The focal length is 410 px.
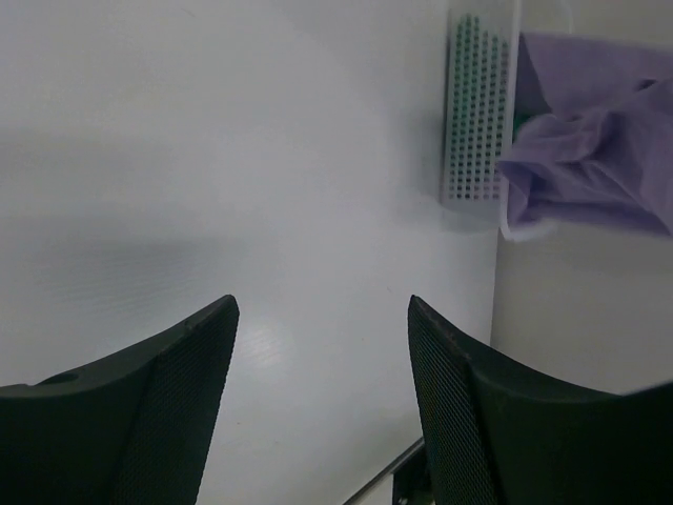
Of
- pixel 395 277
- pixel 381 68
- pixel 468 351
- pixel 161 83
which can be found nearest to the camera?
pixel 468 351

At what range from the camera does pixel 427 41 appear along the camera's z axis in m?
0.516

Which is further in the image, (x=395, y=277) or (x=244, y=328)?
(x=395, y=277)

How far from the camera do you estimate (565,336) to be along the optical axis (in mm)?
751

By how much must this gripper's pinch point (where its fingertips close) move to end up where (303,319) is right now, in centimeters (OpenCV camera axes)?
(-2.6, 4.3, 24.6)

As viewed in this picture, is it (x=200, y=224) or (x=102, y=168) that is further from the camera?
(x=200, y=224)

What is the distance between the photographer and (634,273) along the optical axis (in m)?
0.671

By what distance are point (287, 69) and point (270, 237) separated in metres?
0.142

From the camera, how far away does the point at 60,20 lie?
0.734ft

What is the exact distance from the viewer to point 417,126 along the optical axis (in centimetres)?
51.9

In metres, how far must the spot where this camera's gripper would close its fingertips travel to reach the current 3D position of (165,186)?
0.181

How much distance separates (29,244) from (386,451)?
18.78 inches

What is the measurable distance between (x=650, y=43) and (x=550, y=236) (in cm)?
32.6

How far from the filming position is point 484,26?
1.652ft

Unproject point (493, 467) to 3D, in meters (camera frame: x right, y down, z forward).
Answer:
(0.026, 0.035, 0.068)

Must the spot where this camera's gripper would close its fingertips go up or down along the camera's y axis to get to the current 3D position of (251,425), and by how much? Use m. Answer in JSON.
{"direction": "down", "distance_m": 0.131}

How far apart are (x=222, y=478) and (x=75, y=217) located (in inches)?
9.41

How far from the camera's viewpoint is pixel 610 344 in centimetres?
70.5

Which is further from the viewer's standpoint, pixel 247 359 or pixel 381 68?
pixel 381 68

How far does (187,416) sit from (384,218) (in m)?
0.401

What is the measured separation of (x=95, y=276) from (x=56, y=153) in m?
0.074

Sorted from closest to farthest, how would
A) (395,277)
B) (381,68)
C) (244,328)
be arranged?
(244,328)
(381,68)
(395,277)

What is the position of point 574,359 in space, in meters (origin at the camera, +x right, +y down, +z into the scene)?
(0.434, 0.187, 0.745)

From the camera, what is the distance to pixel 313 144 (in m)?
0.381

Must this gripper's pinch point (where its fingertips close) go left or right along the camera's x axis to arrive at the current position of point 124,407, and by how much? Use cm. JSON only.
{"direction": "left", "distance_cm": 3.1}

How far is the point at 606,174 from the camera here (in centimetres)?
39.5

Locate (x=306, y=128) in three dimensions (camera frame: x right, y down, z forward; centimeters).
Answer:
(-2.7, -11.5, 37.2)
